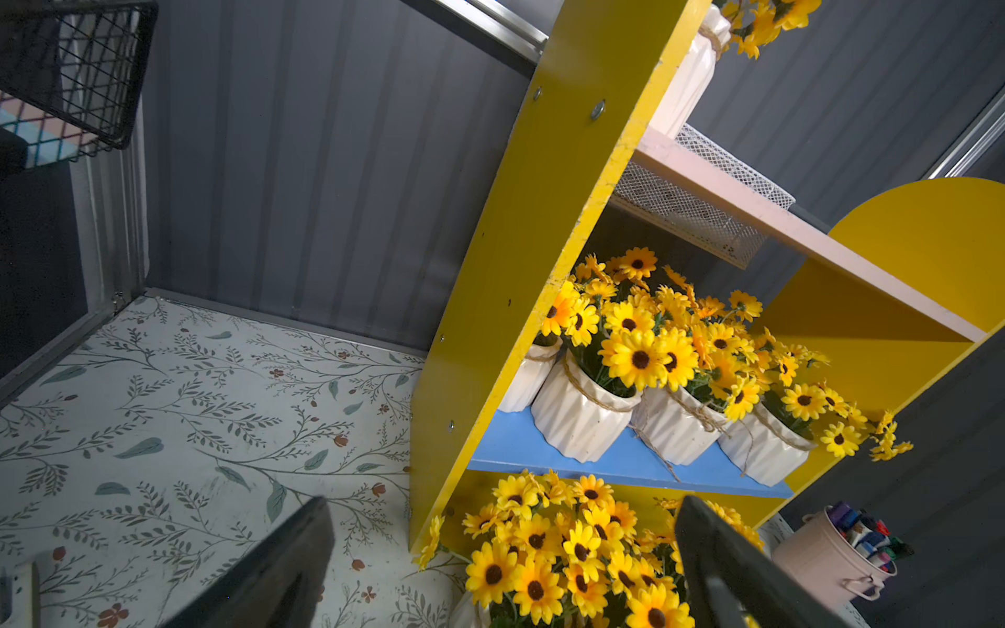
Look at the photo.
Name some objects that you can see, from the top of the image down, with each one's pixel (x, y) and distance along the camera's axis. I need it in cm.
- white flower pot: [695, 73], 24.3 cm
- yellow artificial flower: [746, 306], 42.0 cm
- yellow artificial flower: [558, 316], 27.0 cm
- yellow artificial flower: [618, 317], 28.8 cm
- yellow artificial flower: [639, 358], 24.1 cm
- white flower pot: [534, 368], 34.5 cm
- yellow artificial flower: [804, 402], 41.2 cm
- white flower pot: [580, 418], 33.3 cm
- white flower pot: [676, 425], 40.2 cm
- yellow artificial flower: [842, 440], 41.4 cm
- white flower pot: [759, 445], 45.8 cm
- yellow artificial flower: [517, 495], 28.8 cm
- yellow artificial flower: [583, 545], 26.7 cm
- pink metal bucket: [817, 557], 52.8 cm
- yellow artificial flower: [492, 569], 25.8 cm
- yellow artificial flower: [538, 594], 24.8 cm
- yellow artificial flower: [588, 595], 25.0 cm

